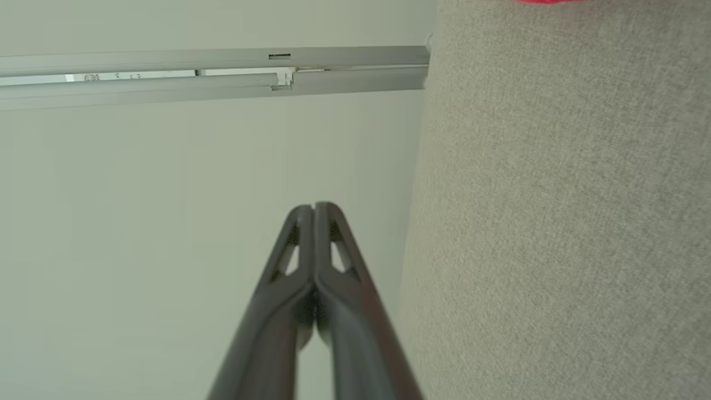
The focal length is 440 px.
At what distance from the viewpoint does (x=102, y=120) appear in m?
0.558

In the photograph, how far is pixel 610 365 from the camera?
0.732ft

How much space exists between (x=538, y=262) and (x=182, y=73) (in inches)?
19.01

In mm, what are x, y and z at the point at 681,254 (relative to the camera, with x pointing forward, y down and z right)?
(185, 21, 126)

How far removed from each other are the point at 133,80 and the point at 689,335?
592 mm

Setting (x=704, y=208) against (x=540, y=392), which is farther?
(x=540, y=392)

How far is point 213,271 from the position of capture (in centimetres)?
71.5

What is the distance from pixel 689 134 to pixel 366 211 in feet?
1.776

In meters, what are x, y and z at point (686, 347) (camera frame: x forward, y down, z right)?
(0.183, 0.056, 0.126)

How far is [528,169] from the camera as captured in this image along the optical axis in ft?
0.903

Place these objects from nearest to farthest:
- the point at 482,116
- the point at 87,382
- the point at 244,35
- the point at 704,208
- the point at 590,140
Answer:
1. the point at 704,208
2. the point at 590,140
3. the point at 482,116
4. the point at 244,35
5. the point at 87,382

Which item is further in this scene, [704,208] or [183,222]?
[183,222]

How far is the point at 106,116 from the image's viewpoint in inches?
21.87

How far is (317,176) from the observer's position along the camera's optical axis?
0.663m

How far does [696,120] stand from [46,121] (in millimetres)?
659

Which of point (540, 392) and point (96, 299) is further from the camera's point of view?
point (96, 299)

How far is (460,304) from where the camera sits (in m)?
0.379

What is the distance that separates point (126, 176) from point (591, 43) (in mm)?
587

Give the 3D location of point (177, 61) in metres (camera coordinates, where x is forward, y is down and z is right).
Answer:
(0.547, -0.183, -0.233)

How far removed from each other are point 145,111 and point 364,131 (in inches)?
12.17

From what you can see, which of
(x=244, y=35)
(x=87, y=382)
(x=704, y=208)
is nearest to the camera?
(x=704, y=208)

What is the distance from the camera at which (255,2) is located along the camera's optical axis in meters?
0.529

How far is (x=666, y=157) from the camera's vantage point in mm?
188
